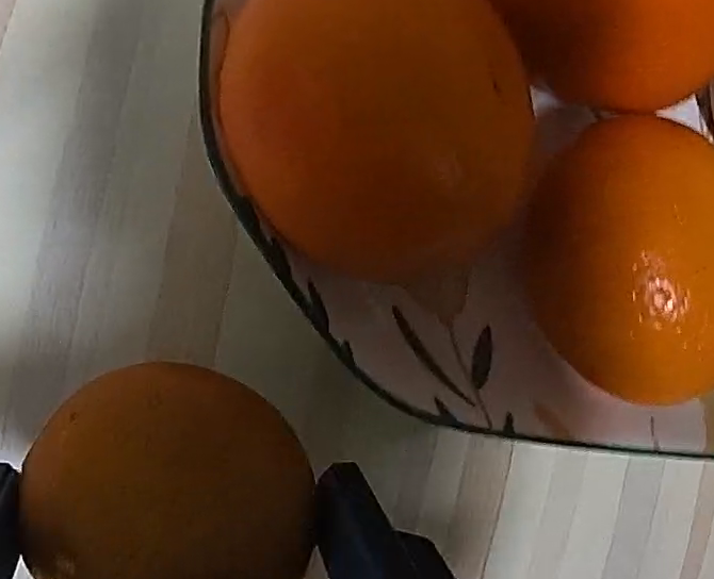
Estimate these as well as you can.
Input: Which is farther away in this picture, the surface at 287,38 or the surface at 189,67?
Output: surface at 189,67
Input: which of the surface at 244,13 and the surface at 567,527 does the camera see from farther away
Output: surface at 567,527
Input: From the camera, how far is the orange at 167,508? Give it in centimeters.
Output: 8.7
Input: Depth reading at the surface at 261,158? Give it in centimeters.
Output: 9.9
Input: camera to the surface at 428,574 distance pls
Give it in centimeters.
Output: 8.4
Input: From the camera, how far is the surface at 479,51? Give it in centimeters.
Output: 10.0
